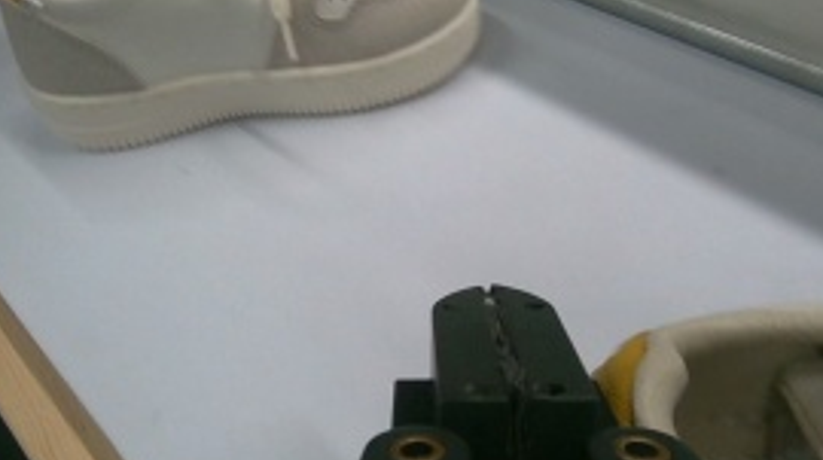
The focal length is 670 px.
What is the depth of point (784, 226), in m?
0.194
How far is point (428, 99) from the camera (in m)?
0.243
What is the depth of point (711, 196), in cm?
20.3
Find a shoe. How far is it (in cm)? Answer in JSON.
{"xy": [178, 35], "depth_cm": 20.5}
